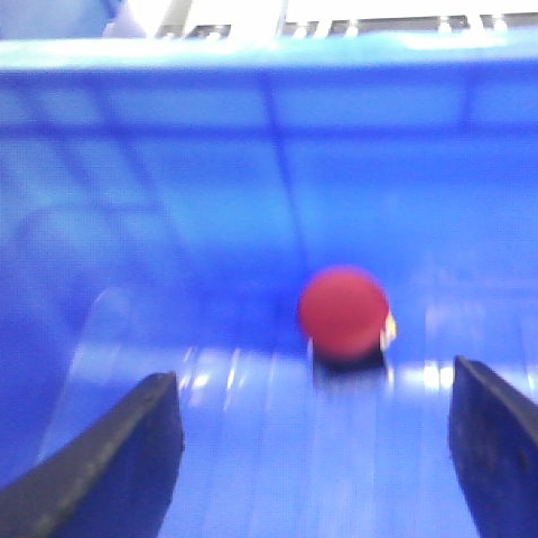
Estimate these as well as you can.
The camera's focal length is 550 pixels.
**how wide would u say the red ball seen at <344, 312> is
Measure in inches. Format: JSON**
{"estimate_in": 1.4}

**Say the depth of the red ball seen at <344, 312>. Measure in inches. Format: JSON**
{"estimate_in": 8.7}

